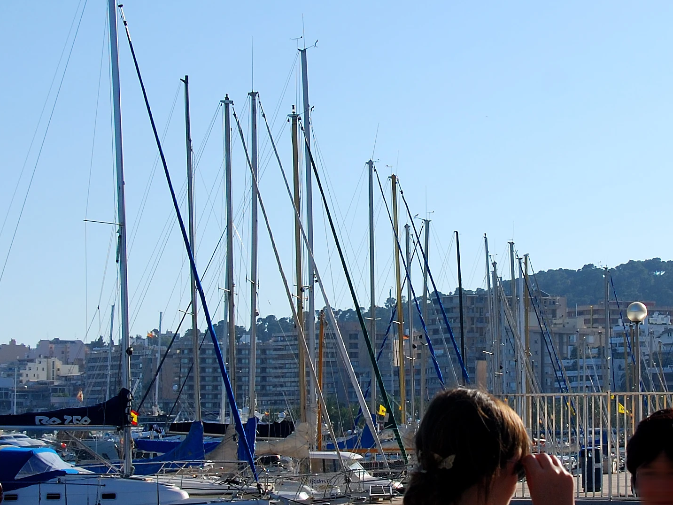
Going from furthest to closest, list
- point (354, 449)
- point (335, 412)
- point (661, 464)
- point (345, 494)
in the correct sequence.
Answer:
point (335, 412) > point (354, 449) > point (345, 494) > point (661, 464)

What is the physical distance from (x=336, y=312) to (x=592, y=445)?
16.9m

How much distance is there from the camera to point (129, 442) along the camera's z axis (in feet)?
90.2

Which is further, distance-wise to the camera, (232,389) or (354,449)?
(354,449)

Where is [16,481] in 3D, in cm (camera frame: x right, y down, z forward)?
(-606, 437, 2640)

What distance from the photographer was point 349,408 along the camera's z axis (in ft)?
254

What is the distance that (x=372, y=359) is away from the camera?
2614 cm

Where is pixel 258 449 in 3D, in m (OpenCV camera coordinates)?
(-1.81, 4.63, 31.92)

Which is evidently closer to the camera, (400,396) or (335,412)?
(400,396)

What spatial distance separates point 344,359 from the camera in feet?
101

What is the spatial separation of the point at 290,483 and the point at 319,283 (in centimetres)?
698

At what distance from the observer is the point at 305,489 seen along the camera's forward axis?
1038 inches

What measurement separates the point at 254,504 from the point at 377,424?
44.7 feet

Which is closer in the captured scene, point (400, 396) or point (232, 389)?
point (232, 389)

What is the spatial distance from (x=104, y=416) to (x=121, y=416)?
0.33 m

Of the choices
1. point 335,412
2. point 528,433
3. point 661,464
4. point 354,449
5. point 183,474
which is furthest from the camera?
point 335,412

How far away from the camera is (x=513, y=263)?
2083 inches

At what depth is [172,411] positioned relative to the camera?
59249 millimetres

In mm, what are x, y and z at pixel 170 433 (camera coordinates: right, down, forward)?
(-4673, 5168, 38922)

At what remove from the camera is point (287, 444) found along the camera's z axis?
103ft

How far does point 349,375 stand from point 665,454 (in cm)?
2740

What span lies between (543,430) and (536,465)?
14923 millimetres

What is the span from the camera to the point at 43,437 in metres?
57.3
